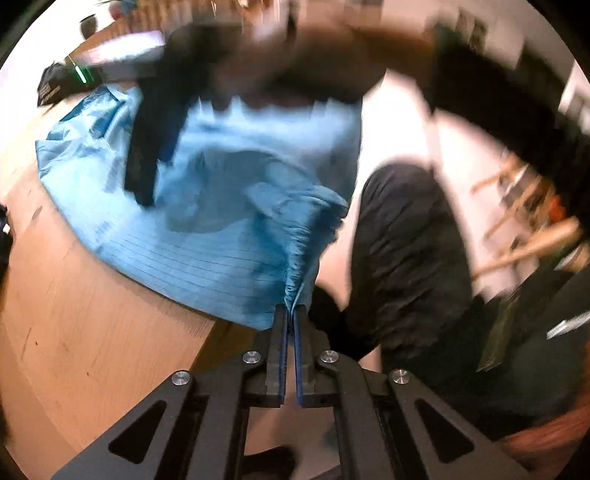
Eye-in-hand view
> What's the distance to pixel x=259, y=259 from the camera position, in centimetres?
~14.8 cm.
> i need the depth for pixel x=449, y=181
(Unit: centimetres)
~111.4 cm.
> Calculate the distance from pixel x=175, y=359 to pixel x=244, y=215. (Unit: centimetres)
~11.8 cm.
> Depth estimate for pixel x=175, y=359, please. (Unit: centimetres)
~13.5 cm.
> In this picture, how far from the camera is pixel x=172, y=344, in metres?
~0.140 m.
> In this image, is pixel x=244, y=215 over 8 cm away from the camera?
Yes.
